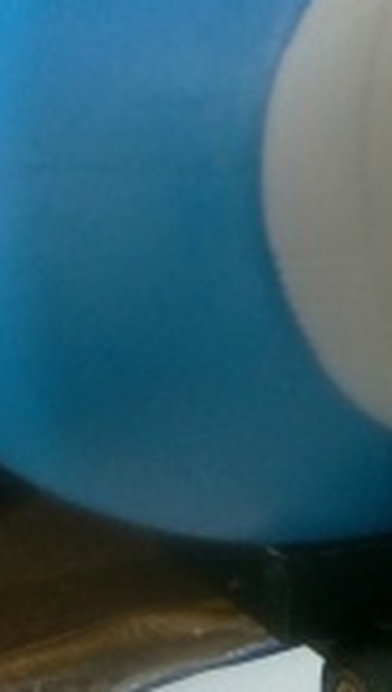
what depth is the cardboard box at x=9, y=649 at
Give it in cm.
7.4 cm

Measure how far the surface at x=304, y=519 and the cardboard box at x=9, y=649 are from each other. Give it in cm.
3.0 cm

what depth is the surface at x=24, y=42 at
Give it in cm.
6.6 cm

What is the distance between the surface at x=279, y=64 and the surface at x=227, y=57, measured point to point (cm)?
0.4 cm

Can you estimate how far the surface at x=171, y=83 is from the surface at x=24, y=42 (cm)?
1.3 cm

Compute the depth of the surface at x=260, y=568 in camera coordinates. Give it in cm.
8.0 cm

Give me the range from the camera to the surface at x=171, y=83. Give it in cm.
6.5 cm

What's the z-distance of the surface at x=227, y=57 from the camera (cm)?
6.5 cm

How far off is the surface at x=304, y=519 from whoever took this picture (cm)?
7.6 cm

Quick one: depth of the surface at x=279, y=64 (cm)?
6.4 cm

